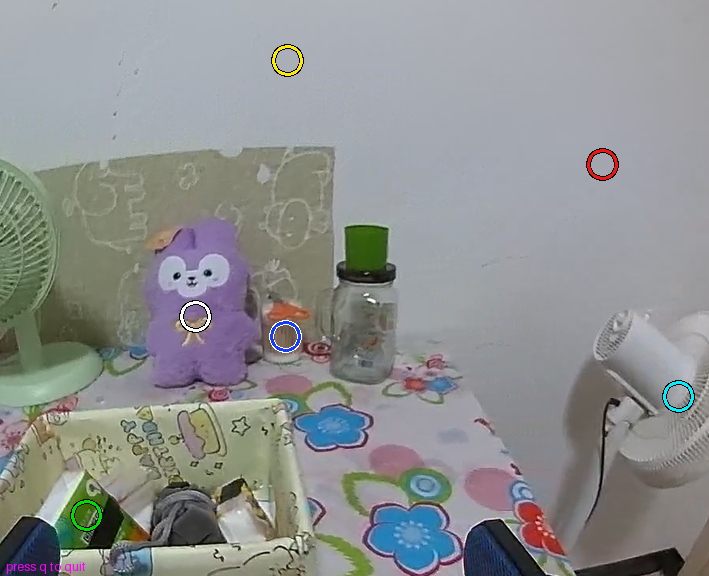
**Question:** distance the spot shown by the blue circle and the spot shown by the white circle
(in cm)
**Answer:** Straight-line distance, the spot shown by the blue circle to the spot shown by the white circle: 12.6 cm.

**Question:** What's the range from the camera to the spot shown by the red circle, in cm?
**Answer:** The depth of the spot shown by the red circle is 72.1 cm.

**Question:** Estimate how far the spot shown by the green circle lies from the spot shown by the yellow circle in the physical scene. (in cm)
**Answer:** distance from the spot shown by the yellow circle to the spot shown by the green circle is roughly 60.1 cm

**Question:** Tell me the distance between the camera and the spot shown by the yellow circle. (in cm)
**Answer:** The camera sees the spot shown by the yellow circle at a depth of 62.3 cm.

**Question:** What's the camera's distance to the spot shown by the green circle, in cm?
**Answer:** The distance between the lens and the spot shown by the green circle is 21.8 cm.

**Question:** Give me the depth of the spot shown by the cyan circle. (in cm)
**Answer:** The camera sees the spot shown by the cyan circle at a depth of 60.8 cm.

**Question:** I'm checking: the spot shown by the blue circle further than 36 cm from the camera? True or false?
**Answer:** True

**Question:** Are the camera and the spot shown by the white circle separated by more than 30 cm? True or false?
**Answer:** True

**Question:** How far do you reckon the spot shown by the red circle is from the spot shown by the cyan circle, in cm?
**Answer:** In the real scene, the spot shown by the red circle and the spot shown by the cyan circle are separated by 37.4 cm, point to point.

